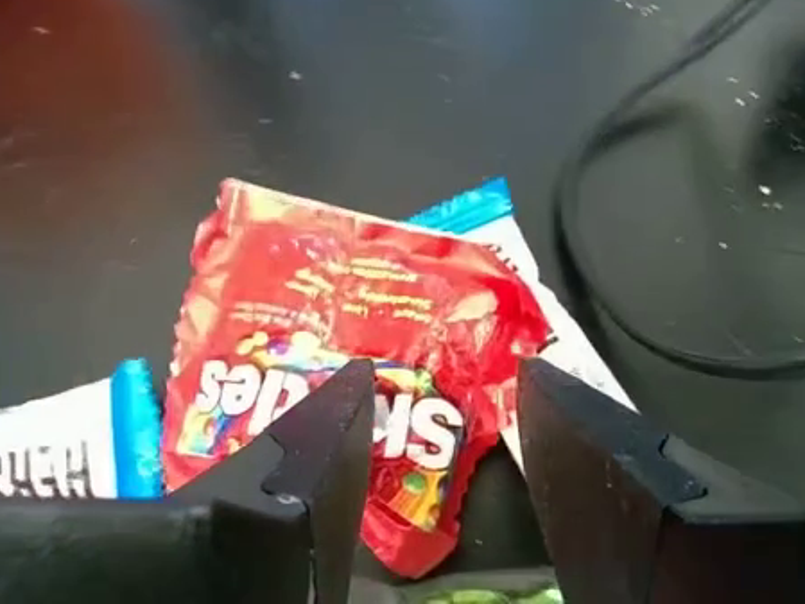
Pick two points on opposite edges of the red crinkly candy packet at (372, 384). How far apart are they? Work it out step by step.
Actual size ≈ 7.6 cm
Edge pixels: (182, 313), (498, 431)
Size in the image = √((498 − 182)² + (431 − 313)²) = 337 px
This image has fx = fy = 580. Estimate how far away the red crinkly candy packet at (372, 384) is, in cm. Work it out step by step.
Distance from the camera = focal length × actual size ÷ size in the image = 580 × 7.6 ÷ 337 = 13.1 cm
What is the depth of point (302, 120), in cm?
17.9
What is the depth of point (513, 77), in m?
0.175
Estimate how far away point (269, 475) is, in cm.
6.4
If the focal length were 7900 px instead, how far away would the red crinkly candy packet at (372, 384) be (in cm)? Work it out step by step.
Distance from the camera = focal length × actual size ÷ size in the image = 7900 × 7.6 ÷ 337 = 178.2 cm
